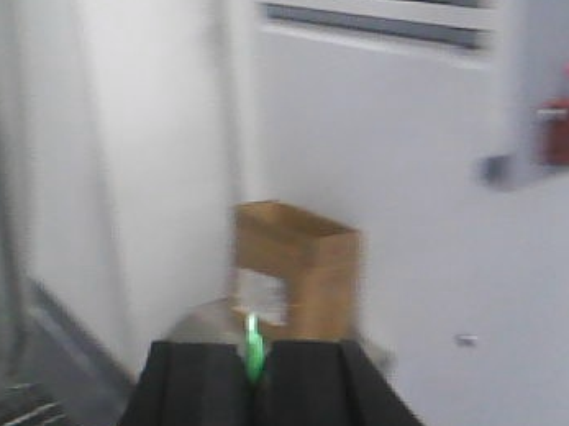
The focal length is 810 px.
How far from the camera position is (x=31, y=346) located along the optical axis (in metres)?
1.567

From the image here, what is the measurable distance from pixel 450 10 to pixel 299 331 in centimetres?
50.4

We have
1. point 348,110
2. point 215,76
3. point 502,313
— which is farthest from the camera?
point 215,76

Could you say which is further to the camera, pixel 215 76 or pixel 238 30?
pixel 215 76

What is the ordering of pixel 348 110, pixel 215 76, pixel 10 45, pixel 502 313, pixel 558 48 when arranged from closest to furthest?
pixel 558 48 < pixel 502 313 < pixel 348 110 < pixel 10 45 < pixel 215 76

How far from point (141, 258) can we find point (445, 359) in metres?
0.643

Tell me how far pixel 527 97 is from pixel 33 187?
4.006 ft

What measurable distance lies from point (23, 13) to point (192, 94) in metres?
0.327

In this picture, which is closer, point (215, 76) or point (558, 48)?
point (558, 48)

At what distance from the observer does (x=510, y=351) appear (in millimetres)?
1026

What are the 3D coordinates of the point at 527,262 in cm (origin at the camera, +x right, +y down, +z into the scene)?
(28.2, 5.8, 96.1)

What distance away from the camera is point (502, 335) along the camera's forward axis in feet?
3.377

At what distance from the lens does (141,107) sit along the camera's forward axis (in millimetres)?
1439

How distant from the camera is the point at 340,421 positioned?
0.314ft

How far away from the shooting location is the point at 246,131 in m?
1.414

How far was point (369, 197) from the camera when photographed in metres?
1.175

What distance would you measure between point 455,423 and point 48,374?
77.9 centimetres

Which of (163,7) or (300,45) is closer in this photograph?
(300,45)

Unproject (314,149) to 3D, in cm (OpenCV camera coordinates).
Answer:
(4.5, -9.8, 126.1)

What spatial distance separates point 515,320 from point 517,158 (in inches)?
24.25

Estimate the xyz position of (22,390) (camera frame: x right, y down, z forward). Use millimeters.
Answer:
(-480, 326, 1482)

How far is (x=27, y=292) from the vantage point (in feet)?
4.978

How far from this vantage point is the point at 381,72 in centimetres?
107.6
